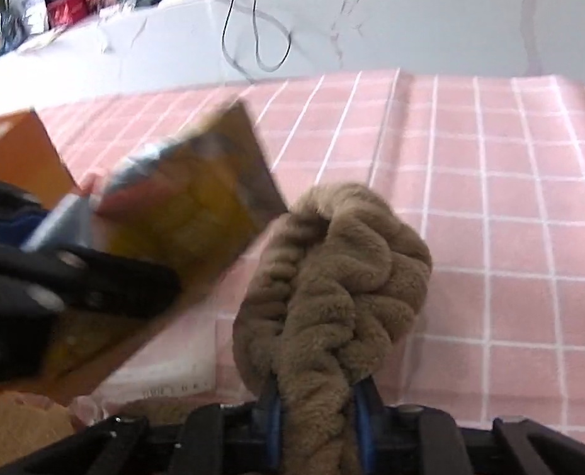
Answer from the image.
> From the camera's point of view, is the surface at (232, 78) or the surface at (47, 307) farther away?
The surface at (232, 78).
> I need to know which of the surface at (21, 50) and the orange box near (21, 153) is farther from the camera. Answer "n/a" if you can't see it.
The surface at (21, 50).
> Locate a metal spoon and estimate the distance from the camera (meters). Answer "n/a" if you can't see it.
n/a
